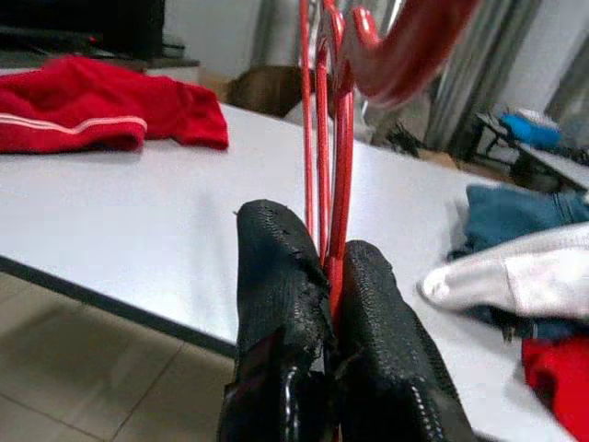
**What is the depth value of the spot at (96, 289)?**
25.2 cm

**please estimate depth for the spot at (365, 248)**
8.2 cm

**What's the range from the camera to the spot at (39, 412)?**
83.9 cm

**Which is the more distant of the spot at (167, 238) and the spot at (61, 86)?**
the spot at (61, 86)

